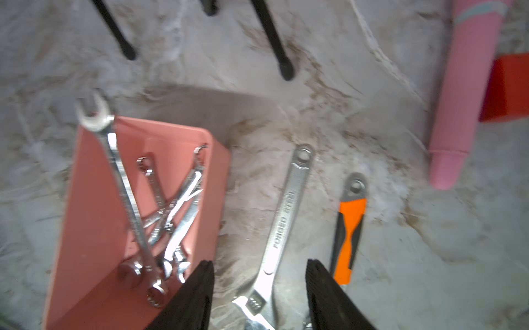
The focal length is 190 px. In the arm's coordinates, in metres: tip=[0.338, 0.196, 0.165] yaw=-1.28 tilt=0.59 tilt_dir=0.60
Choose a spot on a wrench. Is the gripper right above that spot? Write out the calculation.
Wrench: pixel (98, 124)
Going straight down, the gripper lands at: (284, 218)
Gap right in the image ≈ -0.183 m
Gap up in the image ≈ 0.097 m
Image right, in the arm's axes = (cos(yaw), sin(yaw)) = (cos(-1.28), sin(-1.28)) = (0.287, -0.958)
Image up, in the arm's axes = (-sin(yaw), cos(yaw)) = (0.958, 0.287)
Move = gap right · image right + gap up · image up = -0.183 · (0.287, -0.958) + 0.097 · (0.958, 0.287) = (0.040, 0.203) m
Target = tip + move = (0.338, 0.196) + (0.040, 0.203) = (0.378, 0.399) m
Length of the move = √(0.040² + 0.203²) = 0.207 m
Lined up (within 0.02 m)? 0.207 ≥ 0.02, so no
